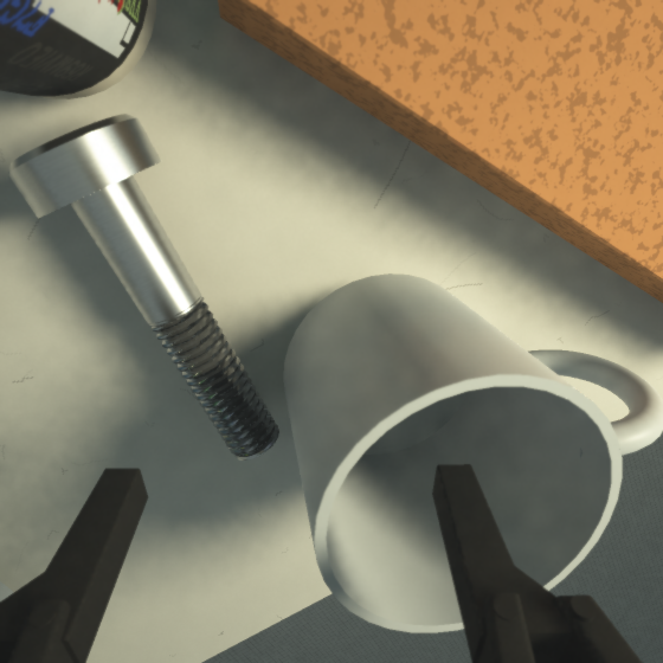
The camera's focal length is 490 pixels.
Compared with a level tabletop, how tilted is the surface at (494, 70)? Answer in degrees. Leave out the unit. 0
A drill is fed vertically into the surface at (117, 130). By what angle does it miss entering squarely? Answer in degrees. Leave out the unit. 51
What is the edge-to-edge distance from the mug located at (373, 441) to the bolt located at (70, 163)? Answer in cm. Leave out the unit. 0.5
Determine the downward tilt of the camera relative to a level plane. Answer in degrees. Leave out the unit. 65
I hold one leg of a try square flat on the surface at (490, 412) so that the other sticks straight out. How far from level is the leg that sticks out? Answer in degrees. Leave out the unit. 0
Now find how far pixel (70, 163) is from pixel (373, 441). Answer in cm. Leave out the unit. 10.1
